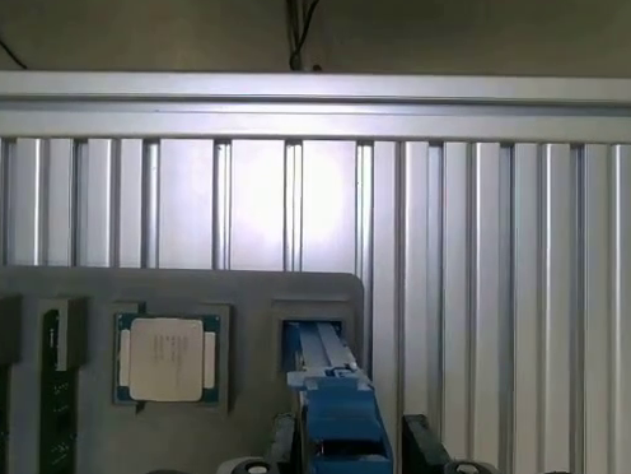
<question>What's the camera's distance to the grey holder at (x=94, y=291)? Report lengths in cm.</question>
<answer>about 25.9 centimetres</answer>
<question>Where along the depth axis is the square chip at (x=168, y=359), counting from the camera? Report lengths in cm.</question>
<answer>about 24.6 centimetres</answer>
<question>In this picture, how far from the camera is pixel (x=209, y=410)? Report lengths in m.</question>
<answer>about 0.260 metres</answer>
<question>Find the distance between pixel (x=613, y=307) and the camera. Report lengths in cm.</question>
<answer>about 27.9 centimetres</answer>
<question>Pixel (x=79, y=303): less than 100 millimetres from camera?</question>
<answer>no</answer>
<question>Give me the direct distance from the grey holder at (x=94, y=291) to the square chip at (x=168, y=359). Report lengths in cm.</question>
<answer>about 5.5 centimetres</answer>
